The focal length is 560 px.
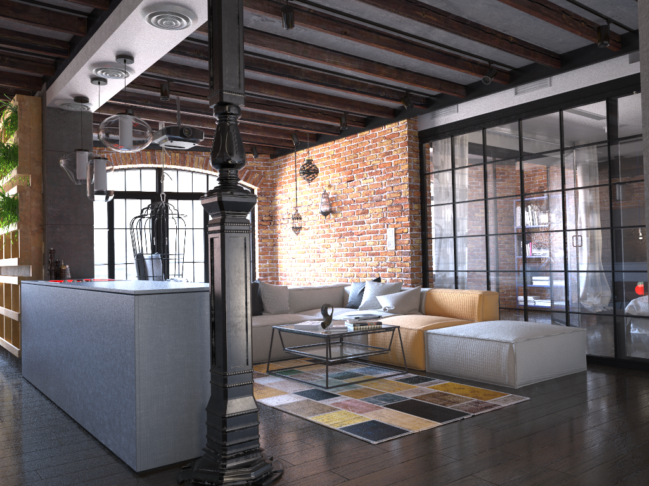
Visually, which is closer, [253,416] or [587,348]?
[253,416]

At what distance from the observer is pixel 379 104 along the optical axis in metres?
6.41

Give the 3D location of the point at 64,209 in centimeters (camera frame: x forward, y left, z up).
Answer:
(516, 239, 34)

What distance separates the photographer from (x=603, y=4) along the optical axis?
3972mm

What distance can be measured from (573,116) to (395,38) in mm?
1882

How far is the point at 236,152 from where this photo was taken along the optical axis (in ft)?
8.31

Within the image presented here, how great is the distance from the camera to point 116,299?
278 cm

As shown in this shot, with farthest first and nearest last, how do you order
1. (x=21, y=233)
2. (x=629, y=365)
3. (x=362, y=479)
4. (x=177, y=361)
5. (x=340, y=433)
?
(x=21, y=233)
(x=629, y=365)
(x=340, y=433)
(x=177, y=361)
(x=362, y=479)

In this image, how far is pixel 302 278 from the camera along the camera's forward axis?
8.16 m

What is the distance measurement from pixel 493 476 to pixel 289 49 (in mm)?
3391

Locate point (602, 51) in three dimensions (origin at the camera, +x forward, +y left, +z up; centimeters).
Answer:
(463, -229, 161)

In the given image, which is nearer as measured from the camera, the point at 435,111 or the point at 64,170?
the point at 64,170

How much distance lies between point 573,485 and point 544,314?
3182 millimetres

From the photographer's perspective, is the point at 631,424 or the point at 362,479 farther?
the point at 631,424

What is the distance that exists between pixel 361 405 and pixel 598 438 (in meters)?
1.40

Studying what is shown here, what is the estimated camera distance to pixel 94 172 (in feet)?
14.0

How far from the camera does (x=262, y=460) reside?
253cm

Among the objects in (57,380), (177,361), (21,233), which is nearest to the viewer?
(177,361)

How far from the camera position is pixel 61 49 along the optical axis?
14.4 feet

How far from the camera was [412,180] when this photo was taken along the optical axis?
21.3ft

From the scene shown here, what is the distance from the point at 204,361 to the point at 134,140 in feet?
5.89

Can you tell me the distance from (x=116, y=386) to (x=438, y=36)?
350cm

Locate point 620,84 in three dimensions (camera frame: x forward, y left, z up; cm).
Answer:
(474, -249, 137)
